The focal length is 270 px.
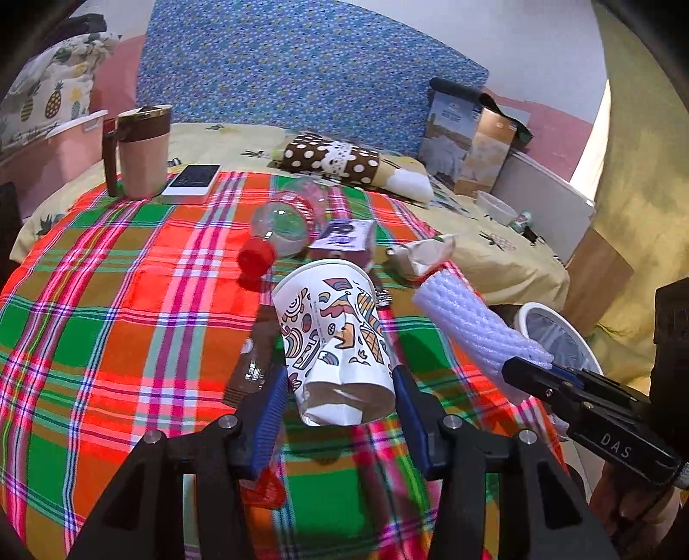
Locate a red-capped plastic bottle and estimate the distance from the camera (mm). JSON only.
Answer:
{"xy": [289, 220], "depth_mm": 233}

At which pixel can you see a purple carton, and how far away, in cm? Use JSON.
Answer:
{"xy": [345, 237], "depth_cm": 24.4}

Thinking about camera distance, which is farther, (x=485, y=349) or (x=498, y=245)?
(x=498, y=245)

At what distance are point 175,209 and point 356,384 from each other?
31.8 cm

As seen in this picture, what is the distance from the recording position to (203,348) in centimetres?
16.6

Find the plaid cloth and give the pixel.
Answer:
[108, 302]

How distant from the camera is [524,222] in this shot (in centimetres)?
100.0

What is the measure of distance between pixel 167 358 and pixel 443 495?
177 mm

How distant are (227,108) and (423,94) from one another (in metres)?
1.06

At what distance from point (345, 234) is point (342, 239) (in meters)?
0.01

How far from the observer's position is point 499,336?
15.4 centimetres

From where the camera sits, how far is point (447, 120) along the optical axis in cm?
104.5

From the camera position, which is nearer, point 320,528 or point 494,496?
point 320,528

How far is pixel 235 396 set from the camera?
147 mm

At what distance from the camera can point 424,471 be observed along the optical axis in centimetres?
6.4

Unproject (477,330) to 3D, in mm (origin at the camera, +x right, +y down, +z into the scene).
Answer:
(90, 18, 159)

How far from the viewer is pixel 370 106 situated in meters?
1.13

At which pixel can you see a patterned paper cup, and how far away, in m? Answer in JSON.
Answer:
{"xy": [334, 340], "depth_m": 0.106}

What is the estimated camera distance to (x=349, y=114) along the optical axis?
1.15 meters

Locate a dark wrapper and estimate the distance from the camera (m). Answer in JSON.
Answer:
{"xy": [254, 362], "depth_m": 0.163}

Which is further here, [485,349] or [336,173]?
[336,173]

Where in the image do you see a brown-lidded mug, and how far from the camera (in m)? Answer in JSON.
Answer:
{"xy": [138, 151], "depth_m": 0.231}

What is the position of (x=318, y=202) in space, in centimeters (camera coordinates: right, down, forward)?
(-2.6, -10.8, 27.2)
